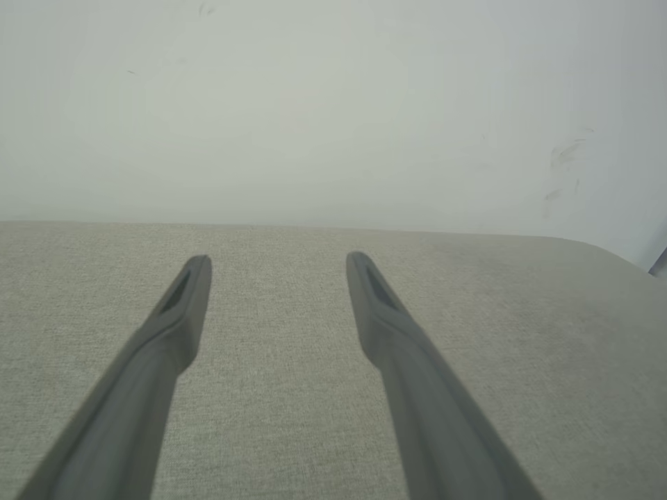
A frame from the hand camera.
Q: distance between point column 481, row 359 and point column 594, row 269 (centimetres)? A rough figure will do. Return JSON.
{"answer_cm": 35}

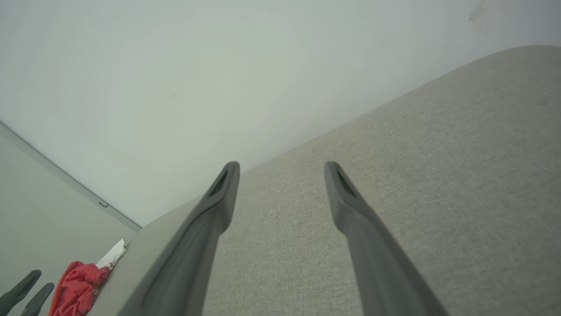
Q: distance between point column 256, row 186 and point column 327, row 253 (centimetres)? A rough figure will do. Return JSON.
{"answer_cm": 23}

